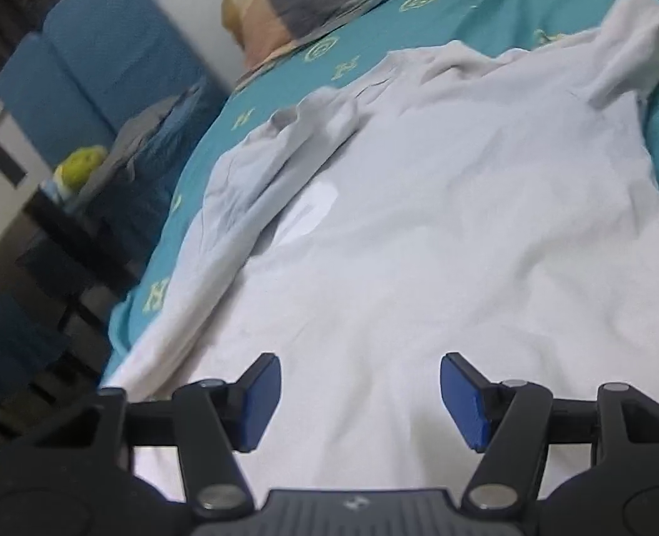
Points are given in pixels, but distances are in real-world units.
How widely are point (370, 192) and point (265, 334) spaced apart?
5.32 inches

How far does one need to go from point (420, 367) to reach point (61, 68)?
1458 mm

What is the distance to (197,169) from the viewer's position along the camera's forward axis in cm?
70.4

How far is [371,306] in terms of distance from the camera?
28.0cm

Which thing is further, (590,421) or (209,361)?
(209,361)

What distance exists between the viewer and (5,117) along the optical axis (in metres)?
1.42

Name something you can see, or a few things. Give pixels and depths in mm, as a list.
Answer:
- blue chair (102, 52): 1172 mm

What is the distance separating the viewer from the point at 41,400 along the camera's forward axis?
1.36 m

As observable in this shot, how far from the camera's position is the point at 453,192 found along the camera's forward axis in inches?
11.69

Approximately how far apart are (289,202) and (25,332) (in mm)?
1059

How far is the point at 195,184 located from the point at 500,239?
0.51 m

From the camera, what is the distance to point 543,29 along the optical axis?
0.45m

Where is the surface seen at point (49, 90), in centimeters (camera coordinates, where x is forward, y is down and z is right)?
(120.7, -55.2, -90.3)

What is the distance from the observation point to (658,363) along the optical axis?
16.6 centimetres

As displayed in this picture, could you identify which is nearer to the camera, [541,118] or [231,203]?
[541,118]

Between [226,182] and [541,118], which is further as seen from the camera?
[226,182]

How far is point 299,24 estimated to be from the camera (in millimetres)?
844

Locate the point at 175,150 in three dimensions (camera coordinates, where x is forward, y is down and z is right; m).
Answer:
(1.021, -0.271, -0.362)
